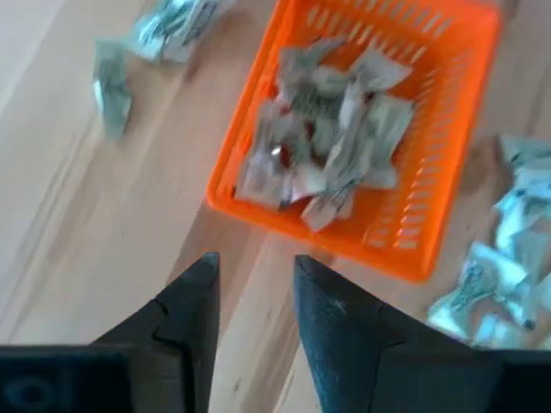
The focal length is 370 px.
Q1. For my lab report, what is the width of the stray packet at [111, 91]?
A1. 2.0 centimetres

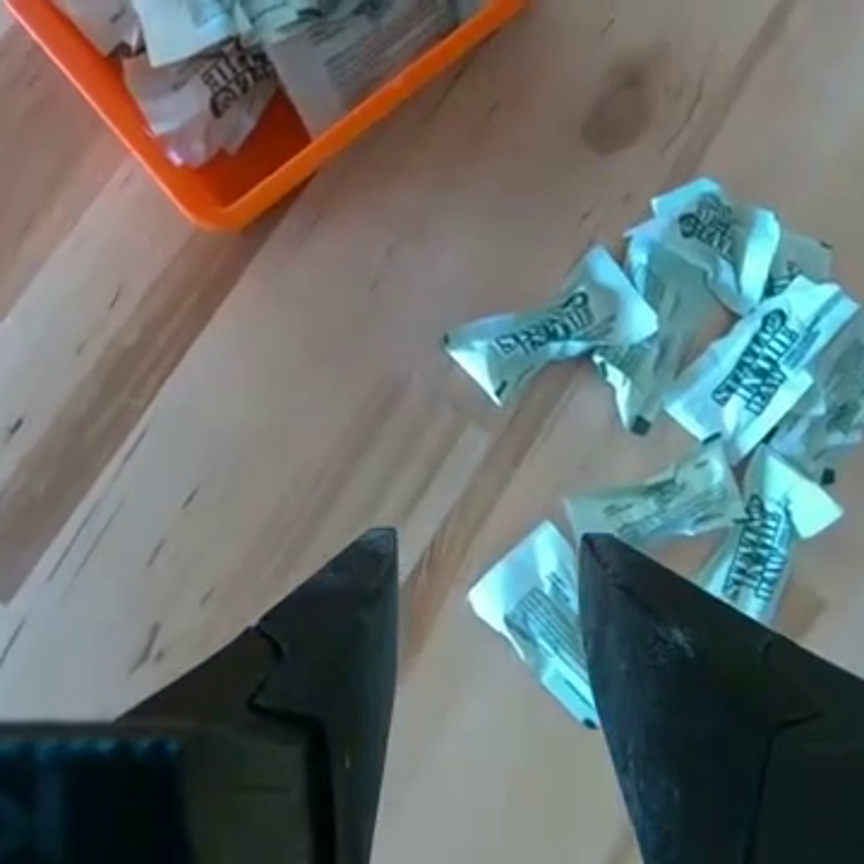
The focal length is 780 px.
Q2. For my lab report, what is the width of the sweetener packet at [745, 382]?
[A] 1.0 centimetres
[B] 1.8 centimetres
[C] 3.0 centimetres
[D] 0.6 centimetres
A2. C

